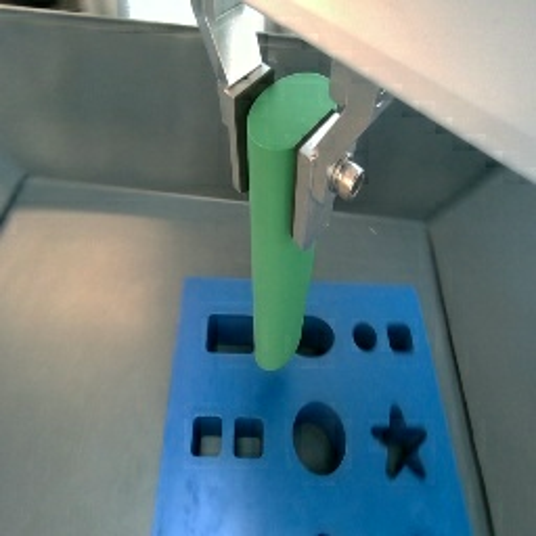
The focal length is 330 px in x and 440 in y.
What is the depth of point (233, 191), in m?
0.424
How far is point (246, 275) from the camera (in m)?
0.383
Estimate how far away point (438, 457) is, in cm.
25.7
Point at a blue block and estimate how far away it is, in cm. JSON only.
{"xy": [237, 430], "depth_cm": 27.9}
